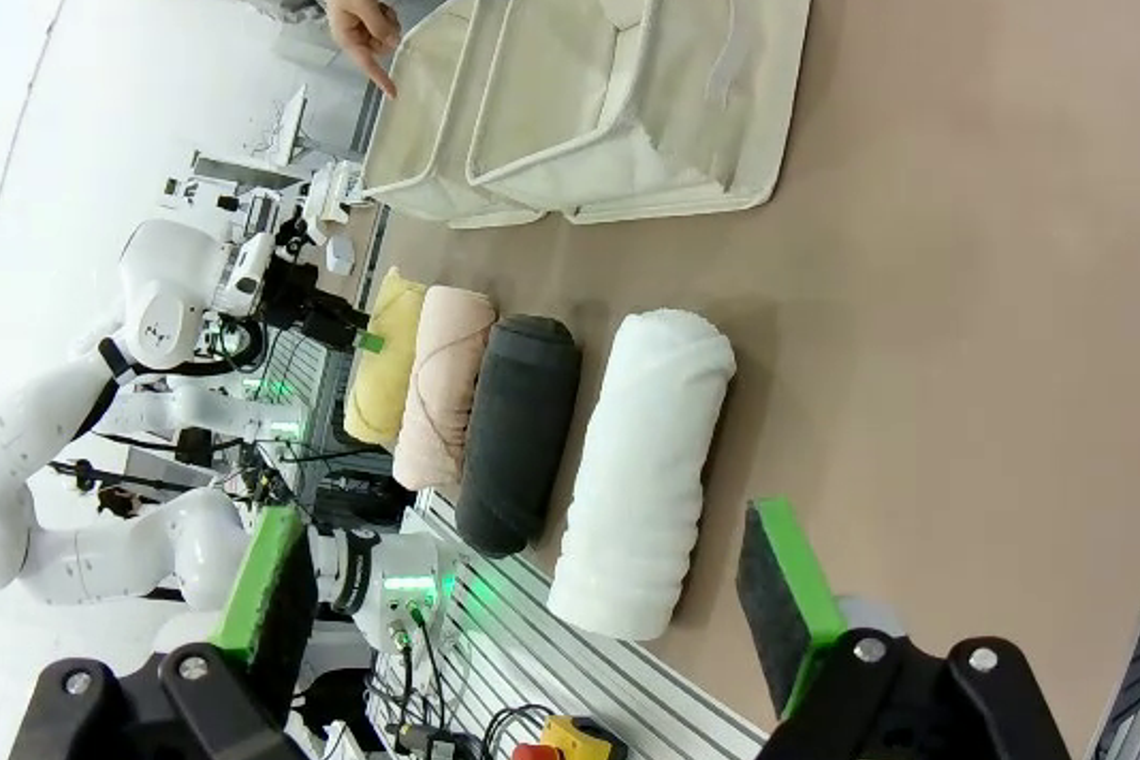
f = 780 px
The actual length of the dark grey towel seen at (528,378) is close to 209 millimeters.
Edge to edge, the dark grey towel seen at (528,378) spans 79 millimeters.
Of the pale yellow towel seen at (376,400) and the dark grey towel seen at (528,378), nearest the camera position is the dark grey towel.
